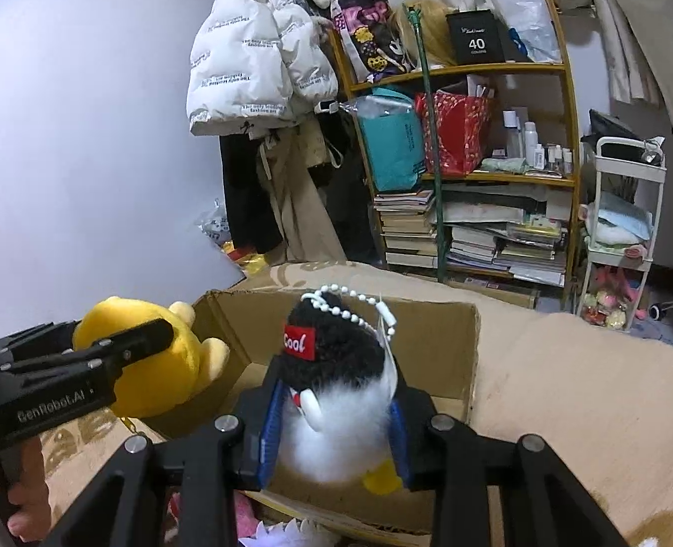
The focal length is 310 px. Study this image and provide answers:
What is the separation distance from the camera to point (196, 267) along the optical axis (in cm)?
121.1

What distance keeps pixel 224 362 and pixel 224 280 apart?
1.198 metres

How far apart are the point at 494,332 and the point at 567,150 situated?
76.0 centimetres

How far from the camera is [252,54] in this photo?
0.663m

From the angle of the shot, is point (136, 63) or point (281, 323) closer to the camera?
point (281, 323)

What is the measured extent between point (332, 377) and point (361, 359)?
0.033 feet

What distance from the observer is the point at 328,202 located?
114.1 centimetres

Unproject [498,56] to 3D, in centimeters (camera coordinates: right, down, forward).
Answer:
(44.1, -59.7, 60.0)

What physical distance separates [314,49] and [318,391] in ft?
3.221

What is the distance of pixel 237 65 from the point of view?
0.662 metres

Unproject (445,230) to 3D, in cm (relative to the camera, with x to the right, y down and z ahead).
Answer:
(36.8, -14.6, 99.0)

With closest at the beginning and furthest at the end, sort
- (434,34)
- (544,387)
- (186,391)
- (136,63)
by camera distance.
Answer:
(186,391) < (544,387) < (434,34) < (136,63)

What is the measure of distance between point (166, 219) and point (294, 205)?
20.48 inches

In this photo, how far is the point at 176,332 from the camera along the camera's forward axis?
0.563 ft

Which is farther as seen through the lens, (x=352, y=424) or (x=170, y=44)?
(x=170, y=44)

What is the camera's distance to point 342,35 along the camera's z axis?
74.9 cm

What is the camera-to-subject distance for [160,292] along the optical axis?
43.80 inches

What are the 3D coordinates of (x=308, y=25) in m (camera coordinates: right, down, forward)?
(-0.083, -0.772, 0.729)

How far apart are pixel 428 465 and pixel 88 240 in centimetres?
124.7

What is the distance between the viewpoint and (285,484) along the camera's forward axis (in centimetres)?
21.2

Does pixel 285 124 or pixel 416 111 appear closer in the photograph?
pixel 416 111

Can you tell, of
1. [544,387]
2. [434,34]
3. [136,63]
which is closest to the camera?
[544,387]

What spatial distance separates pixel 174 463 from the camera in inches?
2.35
